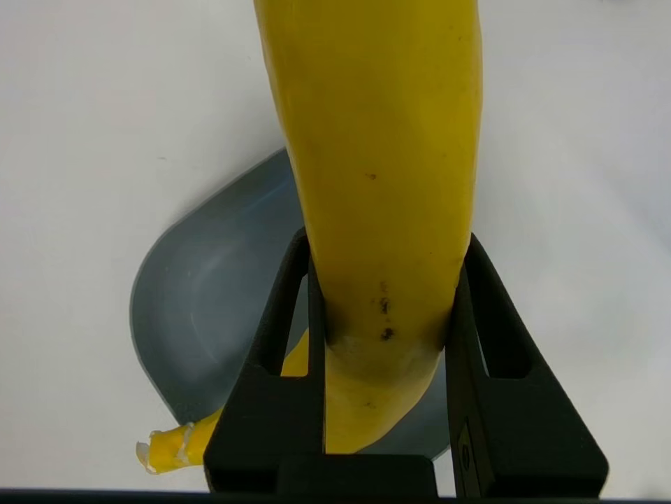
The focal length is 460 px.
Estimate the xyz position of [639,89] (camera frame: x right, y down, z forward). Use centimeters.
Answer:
(14.5, -7.7, 21.3)

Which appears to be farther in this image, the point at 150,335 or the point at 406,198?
the point at 150,335

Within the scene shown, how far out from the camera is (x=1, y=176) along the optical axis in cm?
20.5

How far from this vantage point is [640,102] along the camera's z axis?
21.3 cm

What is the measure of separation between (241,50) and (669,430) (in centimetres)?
26.3

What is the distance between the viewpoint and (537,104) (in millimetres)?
212

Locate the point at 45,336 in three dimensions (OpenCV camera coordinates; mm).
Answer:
(-129, 38, 202)

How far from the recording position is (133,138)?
0.680ft

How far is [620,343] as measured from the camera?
206 millimetres

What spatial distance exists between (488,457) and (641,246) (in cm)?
19.1

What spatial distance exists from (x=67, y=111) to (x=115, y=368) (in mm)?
119

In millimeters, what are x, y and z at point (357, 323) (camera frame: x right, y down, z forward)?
(5, 16, 101)

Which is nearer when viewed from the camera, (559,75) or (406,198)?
(406,198)

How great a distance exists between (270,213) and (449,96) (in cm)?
14.1

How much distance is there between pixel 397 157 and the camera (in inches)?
2.91

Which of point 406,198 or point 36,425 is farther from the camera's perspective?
point 36,425

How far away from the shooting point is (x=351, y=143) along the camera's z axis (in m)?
0.07

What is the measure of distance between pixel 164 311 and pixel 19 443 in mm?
87

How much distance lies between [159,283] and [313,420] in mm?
151

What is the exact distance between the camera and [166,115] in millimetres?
208

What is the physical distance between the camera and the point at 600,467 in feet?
0.20
